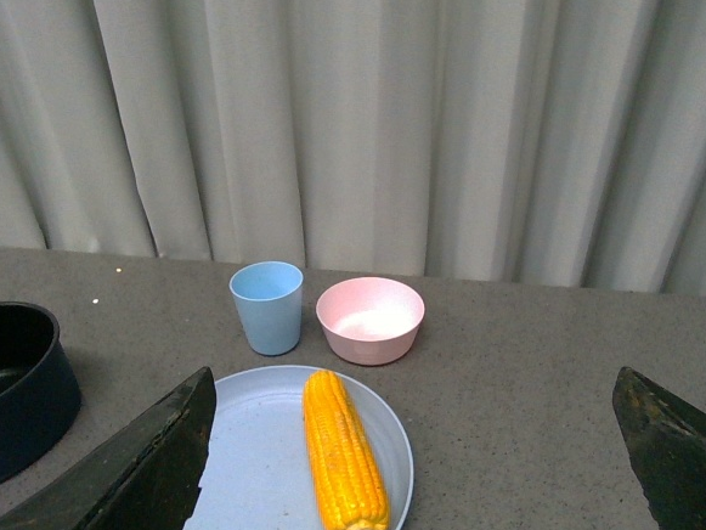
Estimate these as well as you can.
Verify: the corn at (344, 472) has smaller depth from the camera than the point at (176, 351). Yes.
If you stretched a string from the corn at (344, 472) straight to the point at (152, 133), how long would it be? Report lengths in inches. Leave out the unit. 19.1
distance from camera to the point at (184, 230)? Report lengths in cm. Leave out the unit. 70.9
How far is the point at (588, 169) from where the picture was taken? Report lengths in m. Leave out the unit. 0.583
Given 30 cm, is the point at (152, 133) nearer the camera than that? No.
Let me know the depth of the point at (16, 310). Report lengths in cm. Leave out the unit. 48.5
